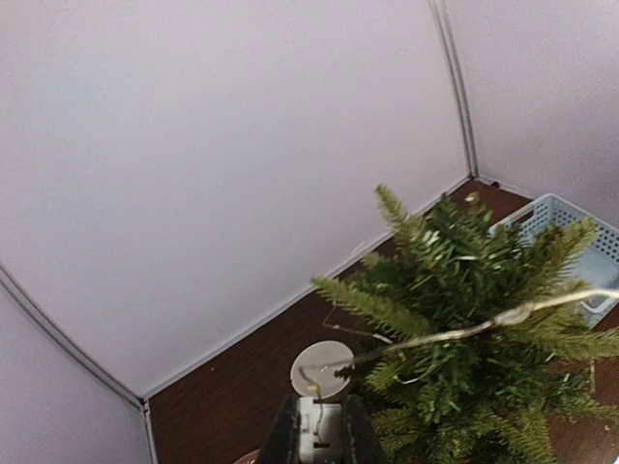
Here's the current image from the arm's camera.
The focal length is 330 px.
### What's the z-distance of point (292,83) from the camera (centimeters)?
61.8 cm

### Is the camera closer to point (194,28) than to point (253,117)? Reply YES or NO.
YES

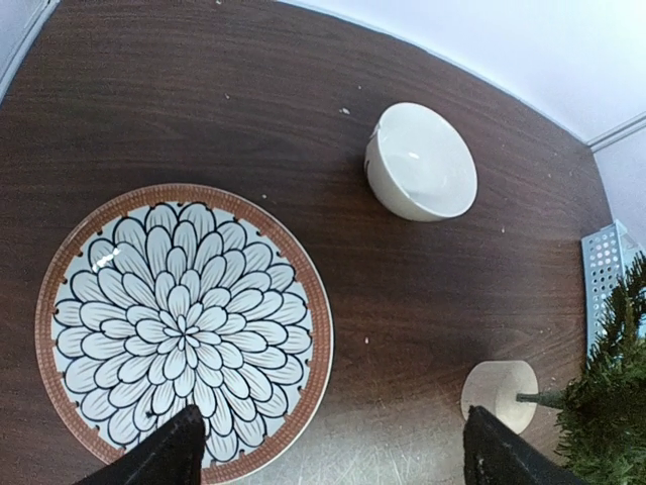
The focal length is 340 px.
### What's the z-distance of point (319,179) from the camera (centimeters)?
31.1 cm

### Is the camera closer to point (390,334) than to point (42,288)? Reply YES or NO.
NO

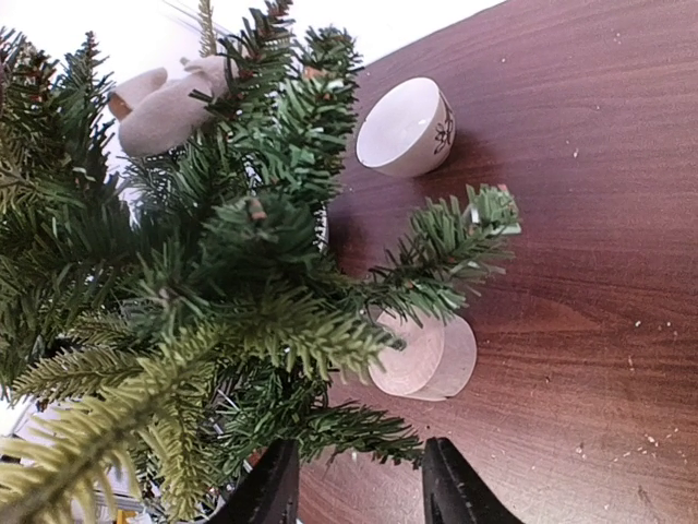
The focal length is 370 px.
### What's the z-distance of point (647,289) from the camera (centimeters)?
19.0 cm

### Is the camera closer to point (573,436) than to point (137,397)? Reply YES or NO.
NO

